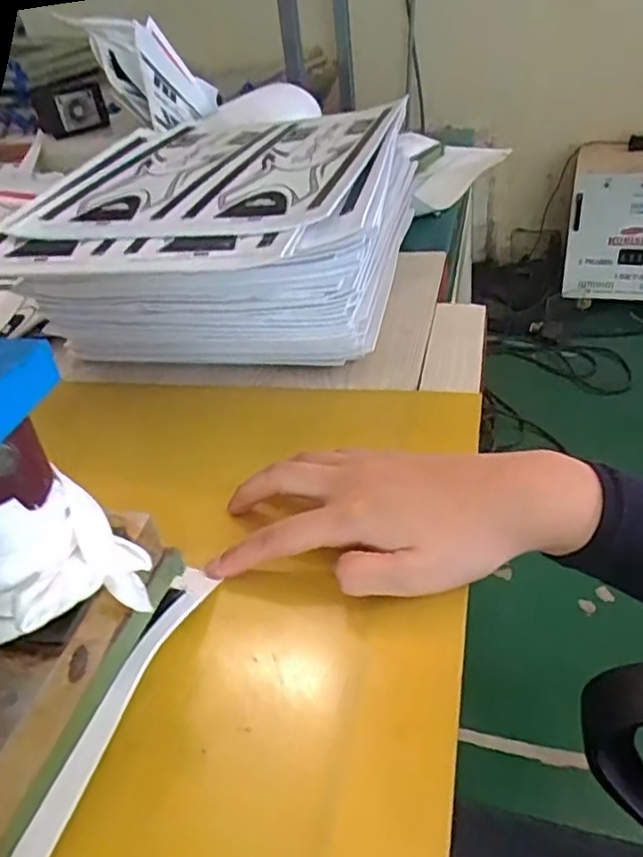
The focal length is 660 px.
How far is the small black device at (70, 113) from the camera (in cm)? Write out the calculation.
Endpoints: (37, 117), (103, 99)
Actual span: about 9.5 cm
Span in the image = sqrt((103 - 37)^2 + (117 - 99)^2) = 68 px
Distance from the camera = focal length * actual span / span in the image = 660 * 9.5 / 68 = 92.2 cm
